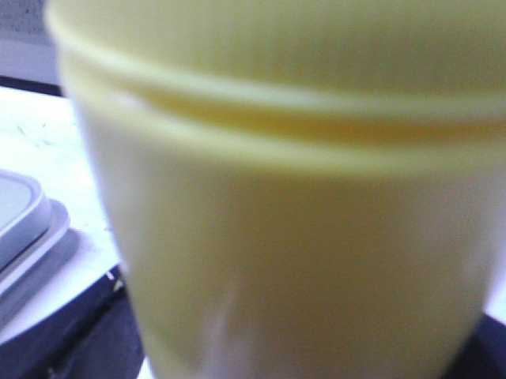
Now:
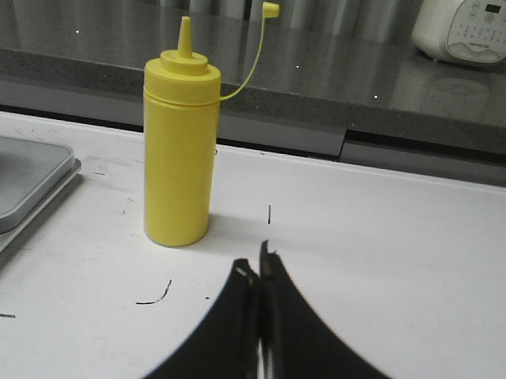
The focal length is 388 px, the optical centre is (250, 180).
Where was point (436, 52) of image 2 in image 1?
out of view
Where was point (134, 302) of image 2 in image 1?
out of view
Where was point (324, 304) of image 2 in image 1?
out of view
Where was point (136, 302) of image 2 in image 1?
out of view
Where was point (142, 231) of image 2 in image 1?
out of view
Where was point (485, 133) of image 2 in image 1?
out of view
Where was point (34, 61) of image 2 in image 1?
out of view
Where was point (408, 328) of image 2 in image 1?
out of view
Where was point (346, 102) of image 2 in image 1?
out of view
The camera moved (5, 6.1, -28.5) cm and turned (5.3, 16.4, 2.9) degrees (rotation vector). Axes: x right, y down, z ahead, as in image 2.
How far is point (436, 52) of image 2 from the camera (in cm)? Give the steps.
Same point in image 1: out of view, so can't triangulate
Depth ≈ 89.7 cm
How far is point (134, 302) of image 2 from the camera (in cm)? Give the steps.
Same point in image 1: out of view, so can't triangulate
Depth ≈ 31.2 cm
